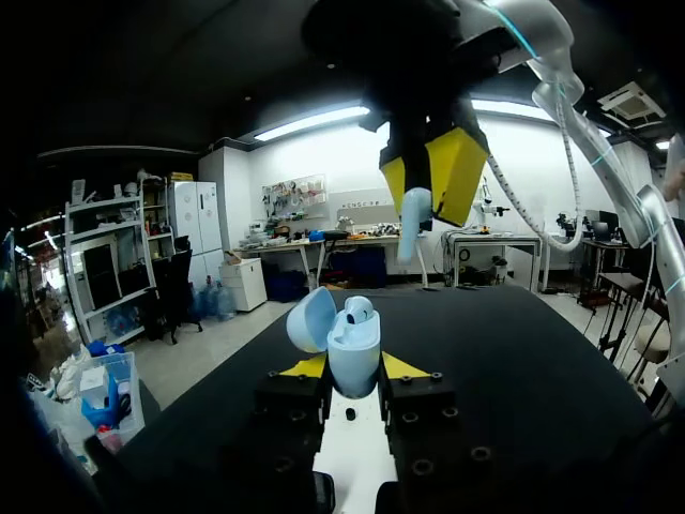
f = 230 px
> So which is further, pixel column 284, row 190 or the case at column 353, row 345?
pixel column 284, row 190
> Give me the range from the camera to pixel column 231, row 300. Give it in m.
~2.43 metres
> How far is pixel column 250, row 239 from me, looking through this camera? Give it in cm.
~321 centimetres
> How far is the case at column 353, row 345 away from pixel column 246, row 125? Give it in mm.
~3961 millimetres
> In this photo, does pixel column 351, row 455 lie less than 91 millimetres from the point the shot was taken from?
nope
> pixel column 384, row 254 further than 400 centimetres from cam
nope
